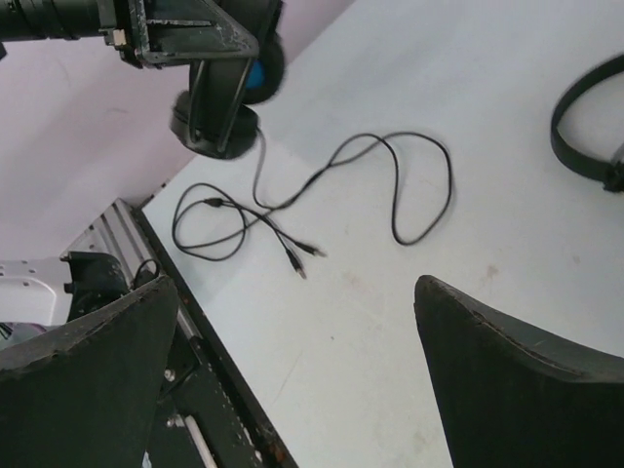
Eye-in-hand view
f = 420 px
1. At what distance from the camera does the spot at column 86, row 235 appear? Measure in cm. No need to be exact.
75 cm
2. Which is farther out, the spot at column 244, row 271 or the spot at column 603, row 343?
the spot at column 244, row 271
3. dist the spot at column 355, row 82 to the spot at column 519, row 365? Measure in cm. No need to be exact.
61 cm
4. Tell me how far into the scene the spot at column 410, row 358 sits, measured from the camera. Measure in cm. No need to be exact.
41 cm
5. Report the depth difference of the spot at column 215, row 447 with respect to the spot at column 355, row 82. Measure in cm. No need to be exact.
-18 cm
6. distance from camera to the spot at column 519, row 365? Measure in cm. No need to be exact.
8 cm
